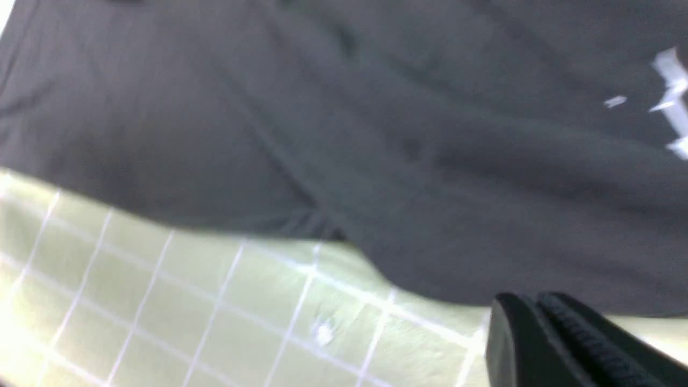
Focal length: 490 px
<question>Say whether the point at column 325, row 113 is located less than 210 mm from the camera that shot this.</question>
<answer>No.</answer>
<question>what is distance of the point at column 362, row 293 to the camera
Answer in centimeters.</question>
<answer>Estimated at 27.5 cm.</answer>
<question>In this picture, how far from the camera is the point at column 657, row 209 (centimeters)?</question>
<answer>Approximately 24.2 cm.</answer>
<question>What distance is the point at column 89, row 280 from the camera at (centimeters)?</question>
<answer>The point at column 89, row 280 sits about 32.3 cm away.</answer>
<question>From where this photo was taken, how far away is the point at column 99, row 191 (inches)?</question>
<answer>That's 13.0 in.</answer>
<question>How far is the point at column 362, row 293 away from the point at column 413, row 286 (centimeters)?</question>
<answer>Best guess: 3.0 cm.</answer>
